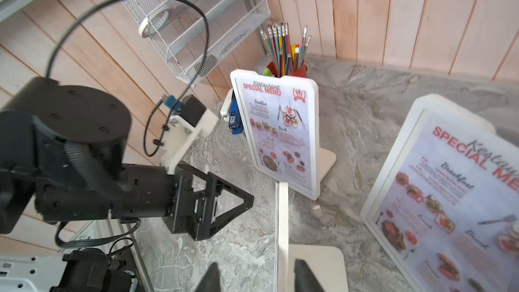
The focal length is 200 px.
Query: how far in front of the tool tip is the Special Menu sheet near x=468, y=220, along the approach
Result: about 0.080 m
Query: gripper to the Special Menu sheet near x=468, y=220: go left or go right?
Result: right
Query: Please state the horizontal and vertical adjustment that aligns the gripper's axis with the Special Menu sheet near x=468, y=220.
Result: right by 0.187 m / down by 0.043 m
